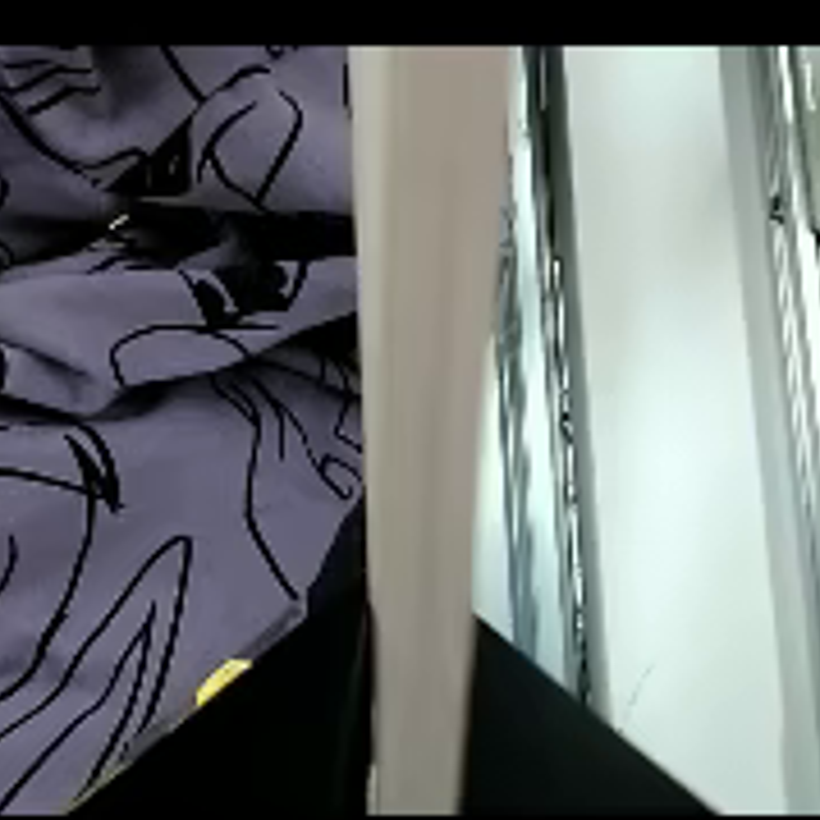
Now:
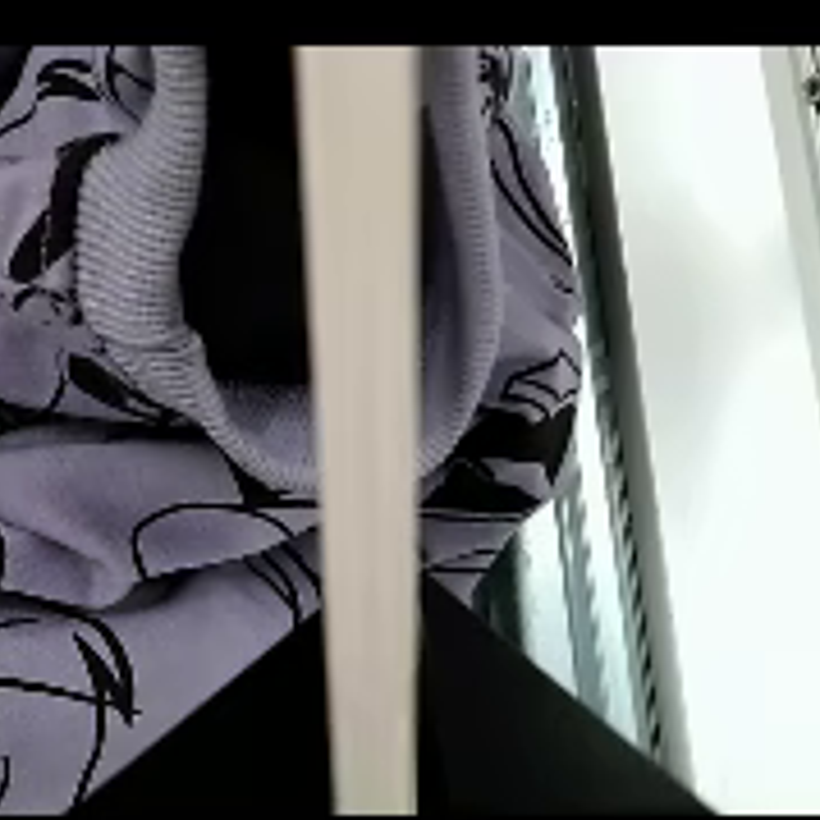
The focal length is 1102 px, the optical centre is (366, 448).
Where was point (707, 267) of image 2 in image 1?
[650, 188]
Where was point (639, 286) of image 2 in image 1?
[586, 201]
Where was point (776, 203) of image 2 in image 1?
[717, 134]
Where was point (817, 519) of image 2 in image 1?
[735, 414]
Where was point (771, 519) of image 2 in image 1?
[693, 412]
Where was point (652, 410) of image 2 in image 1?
[592, 310]
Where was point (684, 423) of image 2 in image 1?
[620, 324]
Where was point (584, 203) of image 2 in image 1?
[541, 126]
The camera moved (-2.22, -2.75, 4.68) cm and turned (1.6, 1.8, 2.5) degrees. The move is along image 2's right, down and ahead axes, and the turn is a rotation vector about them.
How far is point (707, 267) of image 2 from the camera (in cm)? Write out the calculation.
Match in image 1: (650, 188)
Lens distortion: small
With the camera's turn undone = (650, 188) rotated by (-1.6, -1.8, -2.5) degrees = (601, 211)
Shift in x = 601 - 707 = -106 px
Pixels from centre = 601 - 366 = 235 px
Depth = (focal length * move right - pixels from centre * move ahead) / shift = (1102 * (-2.22) - 235 * 4.68) / (-106) = (-2446.44 - 1099.8) / (-106) = -3546.24 / (-106) = 33.5 cm
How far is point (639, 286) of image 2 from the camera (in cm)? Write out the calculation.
Match in image 1: (586, 201)
Lens distortion: small
With the camera's turn undone = (586, 201) rotated by (-1.6, -1.8, -2.5) degrees = (539, 226)
Shift in x = 539 - 639 = -100 px
Pixels from centre = 539 - 366 = 173 px
Depth = (focal length * move right - pixels from centre * move ahead) / shift = (1102 * (-2.22) - 173 * 4.68) / (-100) = (-2446.44 - 809.64) / (-100) = -3256.08 / (-100) = 32.6 cm
